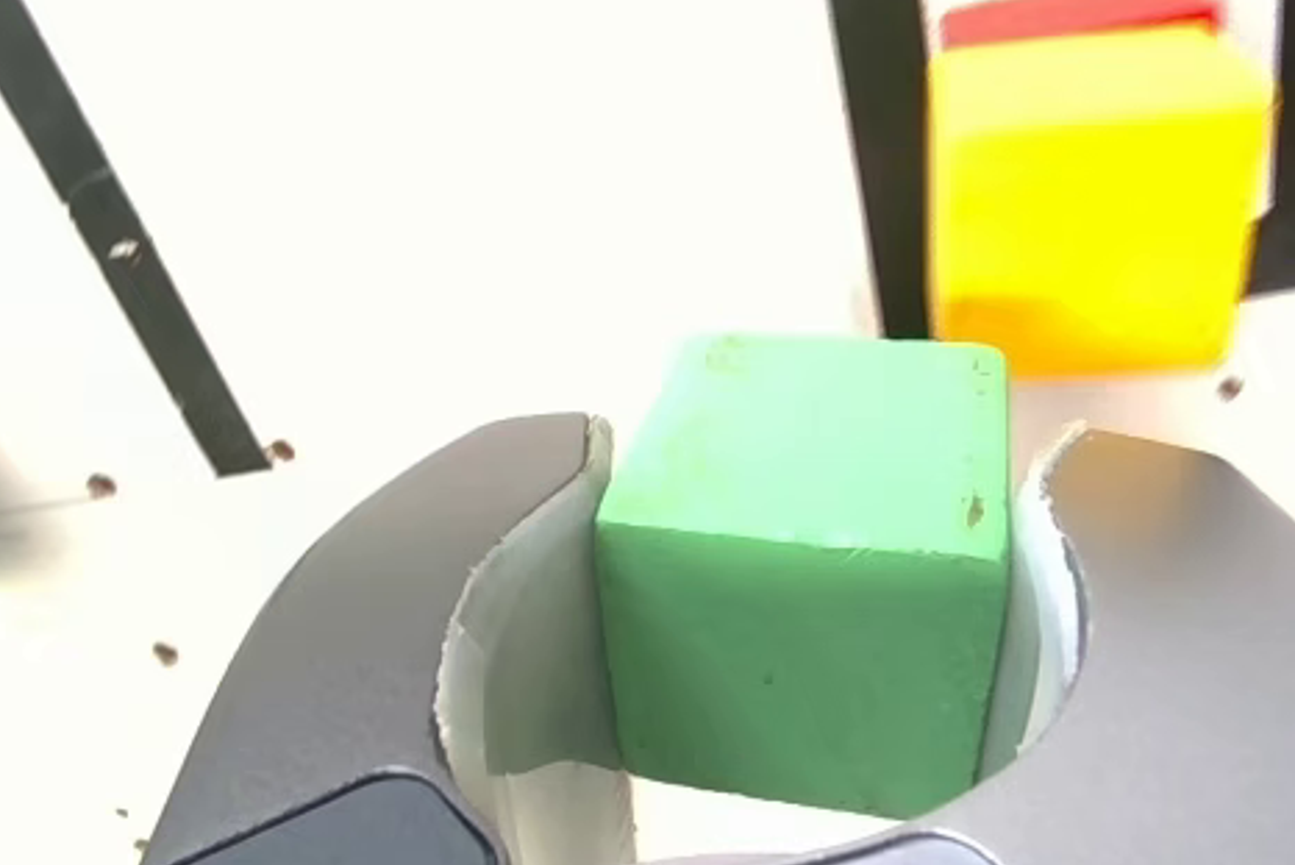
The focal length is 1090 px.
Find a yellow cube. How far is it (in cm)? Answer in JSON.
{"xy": [1096, 157], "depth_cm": 14.3}
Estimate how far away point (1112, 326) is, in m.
0.15
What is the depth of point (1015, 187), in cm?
14.7
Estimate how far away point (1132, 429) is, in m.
0.25
